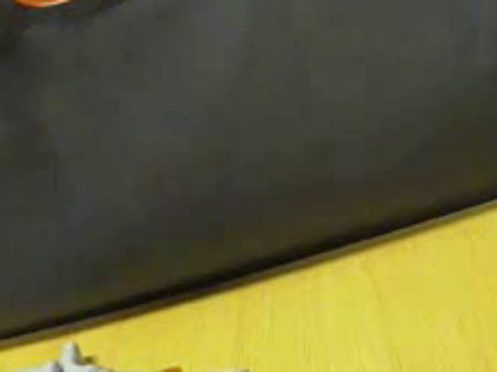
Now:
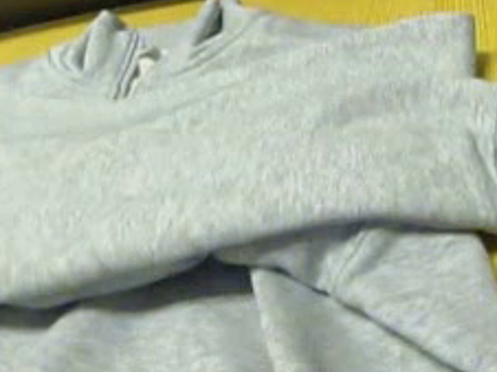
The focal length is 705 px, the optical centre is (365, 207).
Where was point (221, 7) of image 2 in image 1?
[56, 360]
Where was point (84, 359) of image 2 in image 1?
out of view
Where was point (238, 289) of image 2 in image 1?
out of view
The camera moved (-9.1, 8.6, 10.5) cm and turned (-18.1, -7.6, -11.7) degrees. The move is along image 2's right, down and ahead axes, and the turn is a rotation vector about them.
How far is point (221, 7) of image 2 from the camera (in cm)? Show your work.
Match in image 1: (56, 360)
Lens distortion: too large to triangulate
Depth ≈ 50.4 cm
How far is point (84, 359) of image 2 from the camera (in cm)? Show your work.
Match in image 1: out of view, so can't triangulate
Depth ≈ 24.8 cm
